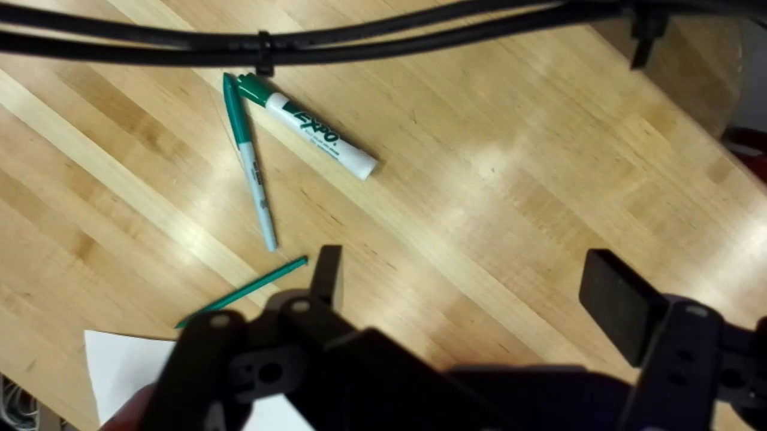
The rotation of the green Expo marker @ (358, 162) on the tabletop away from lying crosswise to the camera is 34 degrees.
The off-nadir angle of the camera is 18 degrees.
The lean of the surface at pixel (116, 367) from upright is 89 degrees.
